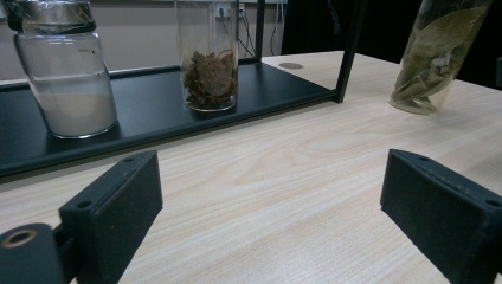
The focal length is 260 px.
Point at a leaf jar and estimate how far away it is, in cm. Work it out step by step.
Pixel: (449, 20)
Endpoints: (410, 37), (461, 62)
Apparent span = √((461 - 410)² + (62 - 37)²) = 57 px
Physical span ≈ 6.5 cm
Depth = focal length · physical span / apparent span = 260 · 6.5 / 57 = 29.6 cm
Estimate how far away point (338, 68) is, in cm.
52.2
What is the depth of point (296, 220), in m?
0.170
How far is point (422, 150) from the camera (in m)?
0.256
